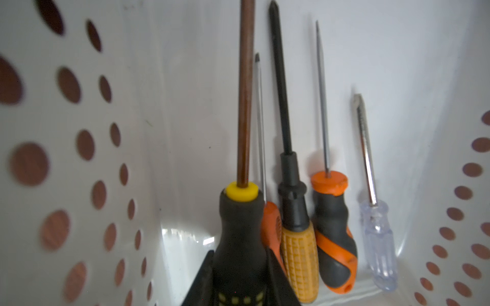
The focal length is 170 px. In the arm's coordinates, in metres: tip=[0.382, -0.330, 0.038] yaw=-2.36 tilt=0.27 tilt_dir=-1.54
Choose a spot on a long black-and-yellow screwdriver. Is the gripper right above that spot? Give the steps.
Long black-and-yellow screwdriver: at (298, 245)
Where the gripper would land: (240, 256)
Offset right in the image: about 0.037 m
Offset up in the image: about -0.002 m
Image right, in the arm's axes = (cos(yaw), sin(yaw)) = (cos(-2.36), sin(-2.36)) = (-0.710, -0.704)
Image up, in the arm's axes = (-sin(yaw), cos(yaw)) = (0.704, -0.710)
Move = offset right * image right + offset up * image up = 0.037 * (-0.710, -0.704) + (-0.002) * (0.704, -0.710) = (-0.028, -0.025) m
Target = tip + move = (0.382, -0.330) + (-0.028, -0.025) = (0.354, -0.355) m
Distance to move = sqrt((-0.028)^2 + (-0.025)^2) = 0.038 m
Lined up (within 0.02 m)? 0.038 >= 0.02, so no
